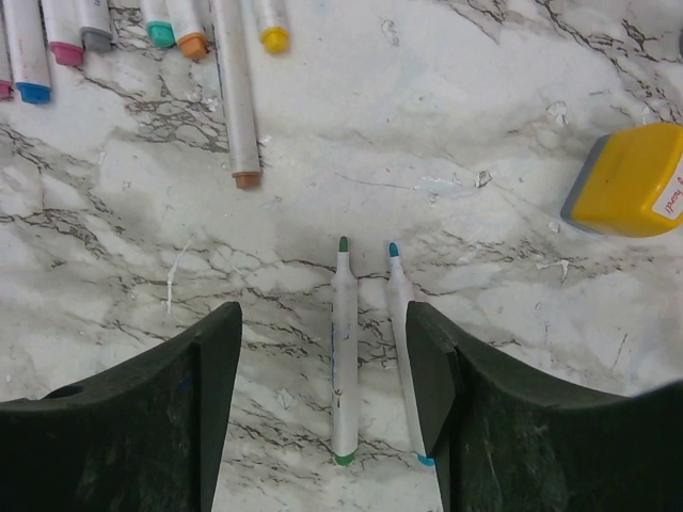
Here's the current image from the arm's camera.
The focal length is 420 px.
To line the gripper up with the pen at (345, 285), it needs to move 0.008 metres to the right.
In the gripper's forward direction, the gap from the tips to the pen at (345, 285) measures 0.037 metres.
